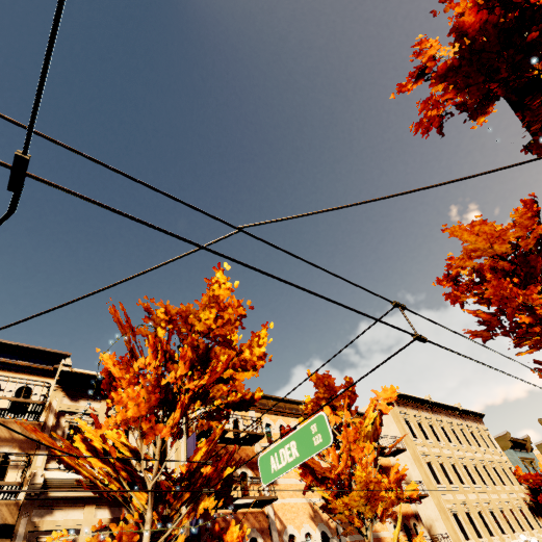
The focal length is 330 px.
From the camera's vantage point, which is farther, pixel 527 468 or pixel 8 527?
pixel 527 468

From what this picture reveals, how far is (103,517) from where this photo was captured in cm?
1009

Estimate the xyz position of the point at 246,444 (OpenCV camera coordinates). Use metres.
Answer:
(-1.23, 8.43, 15.42)

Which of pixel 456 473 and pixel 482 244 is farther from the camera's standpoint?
pixel 456 473

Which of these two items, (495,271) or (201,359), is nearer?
(201,359)

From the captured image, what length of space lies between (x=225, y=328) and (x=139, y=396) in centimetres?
293

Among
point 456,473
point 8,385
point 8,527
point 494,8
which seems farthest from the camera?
point 456,473

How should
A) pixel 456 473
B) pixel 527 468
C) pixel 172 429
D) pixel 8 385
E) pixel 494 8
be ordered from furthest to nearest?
pixel 527 468 → pixel 456 473 → pixel 8 385 → pixel 172 429 → pixel 494 8

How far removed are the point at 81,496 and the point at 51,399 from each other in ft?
11.9

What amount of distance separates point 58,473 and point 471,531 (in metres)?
23.2

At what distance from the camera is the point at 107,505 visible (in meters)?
10.4

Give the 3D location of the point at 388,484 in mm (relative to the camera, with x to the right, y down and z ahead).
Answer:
(4172, 7656, 11540)

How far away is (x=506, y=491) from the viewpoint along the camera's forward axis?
1003 inches

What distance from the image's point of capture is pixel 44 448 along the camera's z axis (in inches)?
411

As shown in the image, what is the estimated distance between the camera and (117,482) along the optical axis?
899 cm

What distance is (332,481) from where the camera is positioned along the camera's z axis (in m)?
12.0

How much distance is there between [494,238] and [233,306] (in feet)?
24.9

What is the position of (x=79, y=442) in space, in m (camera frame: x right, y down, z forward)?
(-5.80, 5.21, 9.45)

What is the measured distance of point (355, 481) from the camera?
12077 mm

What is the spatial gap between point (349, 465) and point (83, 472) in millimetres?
8985

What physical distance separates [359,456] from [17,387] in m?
12.7

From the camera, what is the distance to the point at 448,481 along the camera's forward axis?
22.2 m

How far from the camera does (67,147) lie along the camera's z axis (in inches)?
94.5
